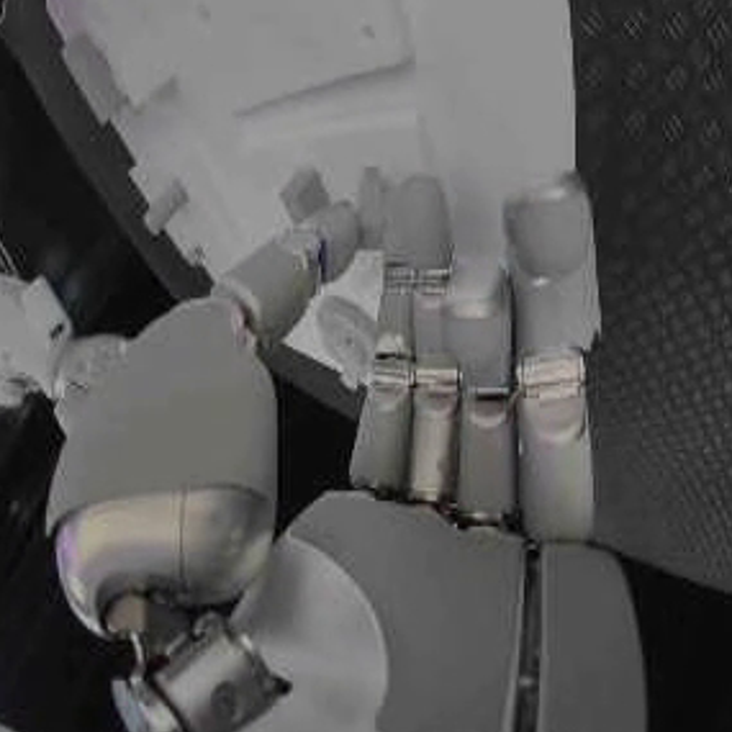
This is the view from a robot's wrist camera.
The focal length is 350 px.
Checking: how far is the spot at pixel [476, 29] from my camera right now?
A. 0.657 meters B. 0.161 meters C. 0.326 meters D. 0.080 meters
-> D
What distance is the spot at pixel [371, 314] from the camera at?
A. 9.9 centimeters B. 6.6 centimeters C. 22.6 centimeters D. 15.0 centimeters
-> C
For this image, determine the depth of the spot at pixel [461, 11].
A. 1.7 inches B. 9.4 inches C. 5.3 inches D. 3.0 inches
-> D
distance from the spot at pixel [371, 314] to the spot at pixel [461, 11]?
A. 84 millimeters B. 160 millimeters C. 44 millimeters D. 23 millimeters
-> B
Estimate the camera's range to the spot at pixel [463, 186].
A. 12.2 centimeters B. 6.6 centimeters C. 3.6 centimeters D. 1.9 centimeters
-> A
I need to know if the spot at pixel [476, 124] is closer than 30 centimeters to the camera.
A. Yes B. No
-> A
